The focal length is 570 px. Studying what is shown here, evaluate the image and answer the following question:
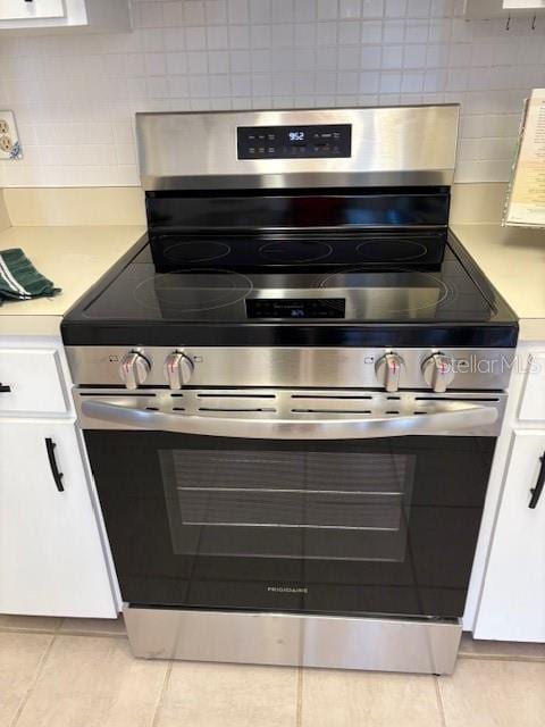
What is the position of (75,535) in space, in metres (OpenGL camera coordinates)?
(-0.45, -0.39, -1.30)

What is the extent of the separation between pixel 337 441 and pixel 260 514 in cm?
25

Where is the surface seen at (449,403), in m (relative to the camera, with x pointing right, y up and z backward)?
(0.32, -0.07, -1.03)

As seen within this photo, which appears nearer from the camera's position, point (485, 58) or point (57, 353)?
point (57, 353)

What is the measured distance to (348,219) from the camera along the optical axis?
1.45m

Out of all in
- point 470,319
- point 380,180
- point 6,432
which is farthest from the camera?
point 380,180

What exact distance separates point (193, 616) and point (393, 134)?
124 cm

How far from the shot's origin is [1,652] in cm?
148

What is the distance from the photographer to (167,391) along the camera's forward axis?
1.06 metres

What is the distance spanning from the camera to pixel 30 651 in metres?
1.47

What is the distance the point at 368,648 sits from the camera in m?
1.33

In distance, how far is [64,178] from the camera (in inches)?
62.9

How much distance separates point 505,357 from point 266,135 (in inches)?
31.4

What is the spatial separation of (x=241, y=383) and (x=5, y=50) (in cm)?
114

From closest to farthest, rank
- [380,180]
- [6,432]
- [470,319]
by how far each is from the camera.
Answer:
1. [470,319]
2. [6,432]
3. [380,180]

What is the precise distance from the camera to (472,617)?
134cm

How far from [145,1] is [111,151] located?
0.37 metres

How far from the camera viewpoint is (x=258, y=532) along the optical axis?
1.20 m

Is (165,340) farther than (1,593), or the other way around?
(1,593)

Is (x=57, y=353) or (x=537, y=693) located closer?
(x=57, y=353)

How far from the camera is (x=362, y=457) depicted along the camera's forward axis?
1.09 meters

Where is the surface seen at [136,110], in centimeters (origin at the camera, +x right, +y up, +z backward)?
(-36, 66, -150)

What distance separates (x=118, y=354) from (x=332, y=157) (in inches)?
29.2
